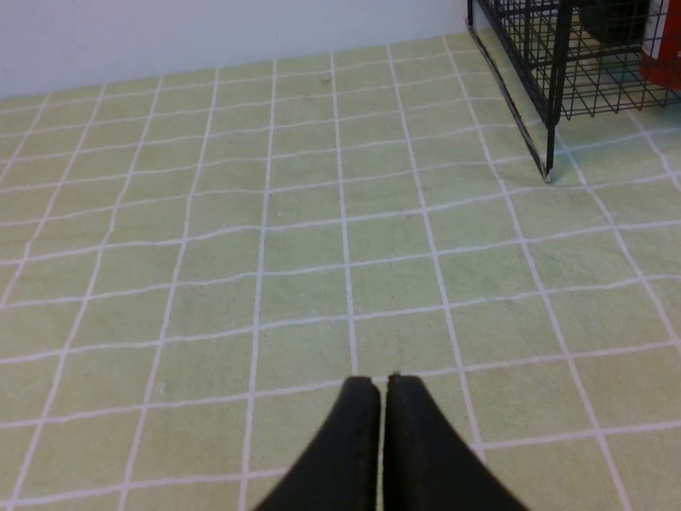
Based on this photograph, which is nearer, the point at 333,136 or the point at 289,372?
the point at 289,372

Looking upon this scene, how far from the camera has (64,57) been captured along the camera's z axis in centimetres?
55.3

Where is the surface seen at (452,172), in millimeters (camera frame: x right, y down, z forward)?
(71, -52, 403)

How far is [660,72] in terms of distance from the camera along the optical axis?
0.365m

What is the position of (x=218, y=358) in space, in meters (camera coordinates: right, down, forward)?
(-0.059, 0.050, 0.314)

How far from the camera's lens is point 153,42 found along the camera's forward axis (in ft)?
1.801

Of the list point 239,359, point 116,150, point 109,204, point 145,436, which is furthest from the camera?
point 116,150

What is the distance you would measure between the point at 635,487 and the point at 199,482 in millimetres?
172

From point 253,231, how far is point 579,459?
222 millimetres

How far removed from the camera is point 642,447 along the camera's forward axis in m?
0.250

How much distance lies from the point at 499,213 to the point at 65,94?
39.6cm

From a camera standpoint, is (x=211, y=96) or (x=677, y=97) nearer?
(x=677, y=97)

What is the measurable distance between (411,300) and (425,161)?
126 millimetres

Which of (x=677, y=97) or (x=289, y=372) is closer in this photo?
(x=289, y=372)

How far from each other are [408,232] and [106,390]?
0.584 ft

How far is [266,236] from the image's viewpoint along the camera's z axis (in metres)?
0.381

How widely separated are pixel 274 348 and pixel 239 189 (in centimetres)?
14.2

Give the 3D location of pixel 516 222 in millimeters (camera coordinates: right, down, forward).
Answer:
(100, -19, 361)

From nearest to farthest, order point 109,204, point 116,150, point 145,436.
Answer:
point 145,436, point 109,204, point 116,150

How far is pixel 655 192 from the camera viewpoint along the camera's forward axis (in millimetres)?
365

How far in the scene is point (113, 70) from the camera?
0.563 meters

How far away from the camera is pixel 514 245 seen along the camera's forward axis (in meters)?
0.347

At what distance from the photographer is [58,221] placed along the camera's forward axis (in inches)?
16.50
